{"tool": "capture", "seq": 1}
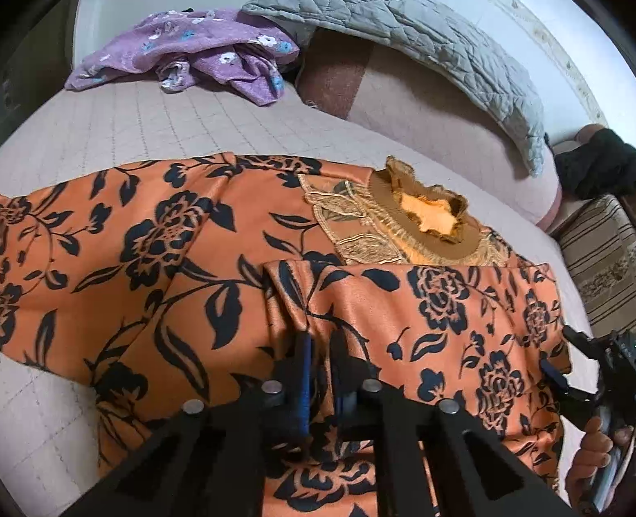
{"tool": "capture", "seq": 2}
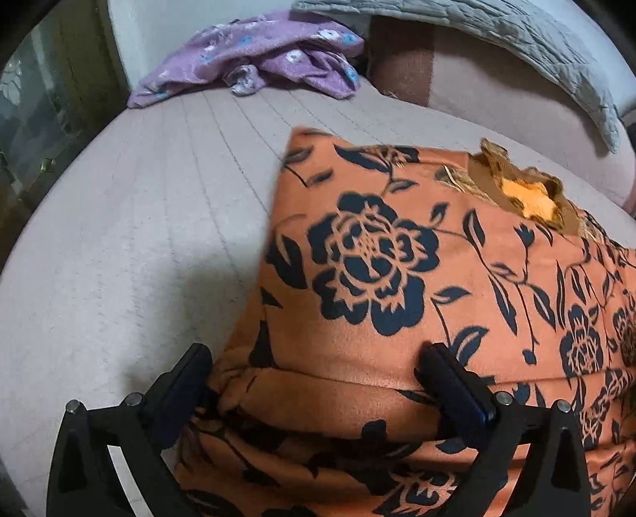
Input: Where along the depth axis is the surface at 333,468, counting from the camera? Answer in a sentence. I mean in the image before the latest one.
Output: It's 8.2 cm away.
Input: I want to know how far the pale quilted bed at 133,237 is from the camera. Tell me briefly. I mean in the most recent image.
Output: 13.9 cm.
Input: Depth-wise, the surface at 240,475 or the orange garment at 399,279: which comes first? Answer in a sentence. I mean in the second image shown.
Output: It looks like the surface at 240,475 is nearer.
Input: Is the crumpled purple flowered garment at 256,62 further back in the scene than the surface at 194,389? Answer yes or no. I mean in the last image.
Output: Yes
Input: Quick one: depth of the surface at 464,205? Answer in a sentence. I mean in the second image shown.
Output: Its depth is about 14.6 cm.
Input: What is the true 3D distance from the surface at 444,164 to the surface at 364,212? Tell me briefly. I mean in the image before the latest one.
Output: approx 31.8 cm
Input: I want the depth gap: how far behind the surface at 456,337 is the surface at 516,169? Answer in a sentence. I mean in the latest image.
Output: Depth difference is 7.5 cm.
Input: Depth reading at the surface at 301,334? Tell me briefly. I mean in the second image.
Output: Roughly 10.0 cm from the viewpoint.
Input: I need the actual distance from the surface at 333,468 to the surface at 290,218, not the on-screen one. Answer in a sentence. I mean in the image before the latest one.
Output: They're about 15.2 cm apart.
